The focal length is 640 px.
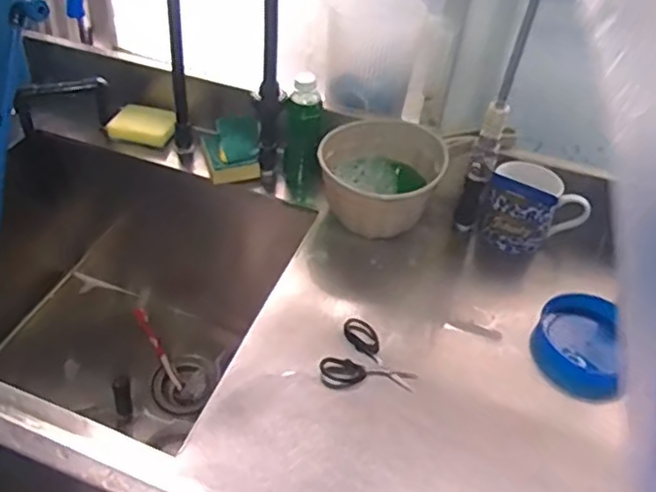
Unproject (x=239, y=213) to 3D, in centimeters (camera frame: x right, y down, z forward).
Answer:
(-18.0, -6.7, 127.4)

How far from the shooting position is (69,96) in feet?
3.17

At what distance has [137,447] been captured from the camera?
2.154ft

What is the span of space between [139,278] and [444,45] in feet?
2.75

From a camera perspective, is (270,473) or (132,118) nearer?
(270,473)

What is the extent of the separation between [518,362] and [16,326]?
0.88 m

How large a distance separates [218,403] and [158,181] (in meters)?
0.59

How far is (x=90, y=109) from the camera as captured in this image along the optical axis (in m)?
1.00

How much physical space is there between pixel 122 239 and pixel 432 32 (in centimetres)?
73.6

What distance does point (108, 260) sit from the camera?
4.217 feet

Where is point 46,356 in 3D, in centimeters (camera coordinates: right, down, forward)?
(-52.1, 20.4, 115.9)

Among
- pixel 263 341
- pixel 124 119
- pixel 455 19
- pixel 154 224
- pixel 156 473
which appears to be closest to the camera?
pixel 156 473

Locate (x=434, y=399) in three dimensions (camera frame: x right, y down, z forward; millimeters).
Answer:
(118, 171, 741)

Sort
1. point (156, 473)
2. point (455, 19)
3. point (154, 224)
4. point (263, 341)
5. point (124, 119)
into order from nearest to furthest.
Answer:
point (156, 473)
point (263, 341)
point (455, 19)
point (124, 119)
point (154, 224)

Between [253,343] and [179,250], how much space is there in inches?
23.33

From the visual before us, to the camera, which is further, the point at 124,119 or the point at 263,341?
the point at 124,119

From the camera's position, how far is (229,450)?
66.5 cm

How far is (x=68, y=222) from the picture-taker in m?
1.13

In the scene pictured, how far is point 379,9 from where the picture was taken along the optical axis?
92.4 cm

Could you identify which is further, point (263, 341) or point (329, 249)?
point (329, 249)

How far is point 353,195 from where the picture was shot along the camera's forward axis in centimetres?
87.8

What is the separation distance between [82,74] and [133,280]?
52.4 centimetres

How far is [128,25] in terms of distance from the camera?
3.904 feet
